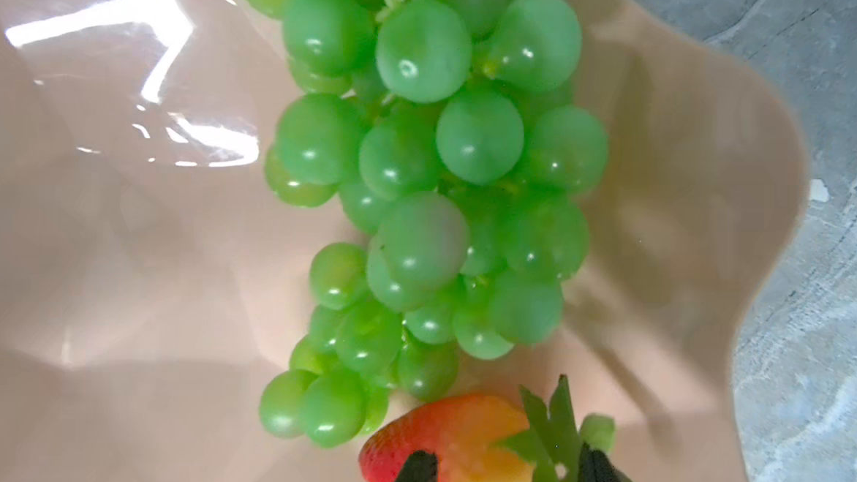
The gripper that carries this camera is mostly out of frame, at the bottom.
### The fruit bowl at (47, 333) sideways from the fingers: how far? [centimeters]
14.3 left

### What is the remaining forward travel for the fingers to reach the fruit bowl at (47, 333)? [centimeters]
6.1

